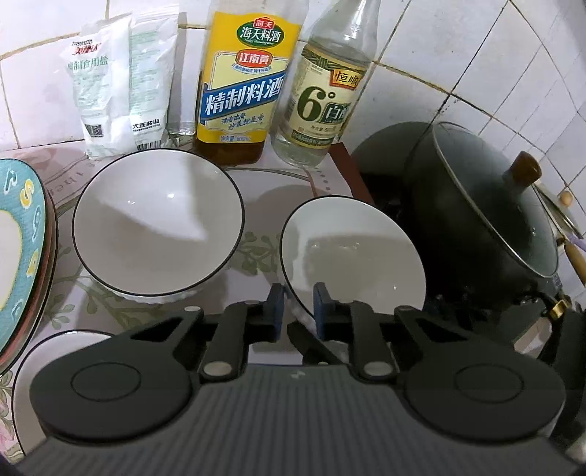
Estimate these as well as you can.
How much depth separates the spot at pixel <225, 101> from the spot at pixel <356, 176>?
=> 120 millimetres behind.
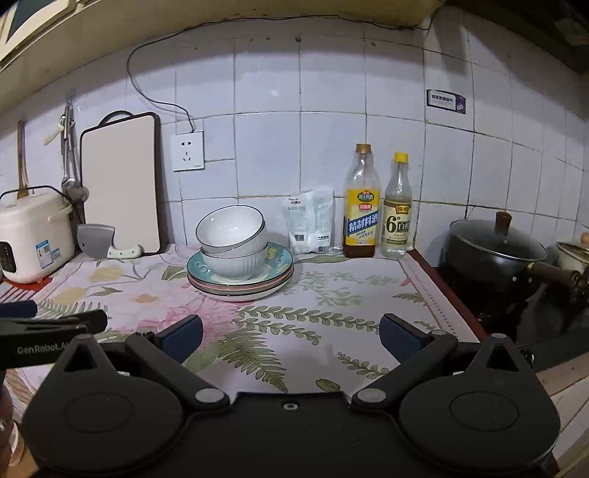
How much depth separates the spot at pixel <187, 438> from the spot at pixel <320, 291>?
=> 456 millimetres behind.
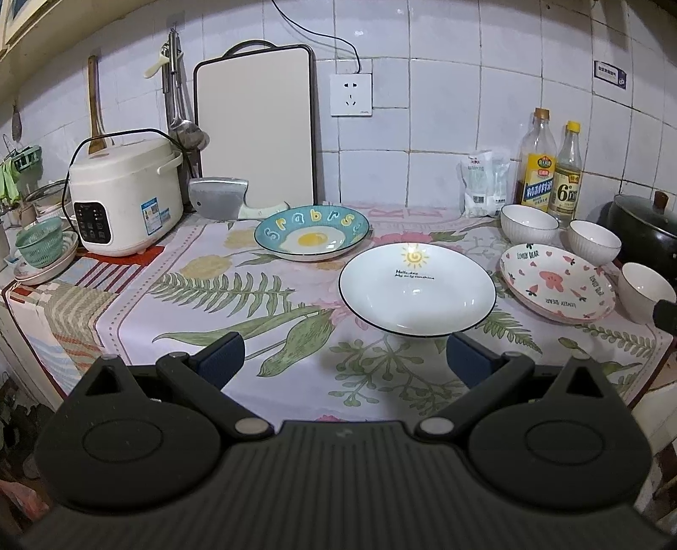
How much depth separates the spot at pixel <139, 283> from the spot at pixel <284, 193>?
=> 195 millimetres behind.
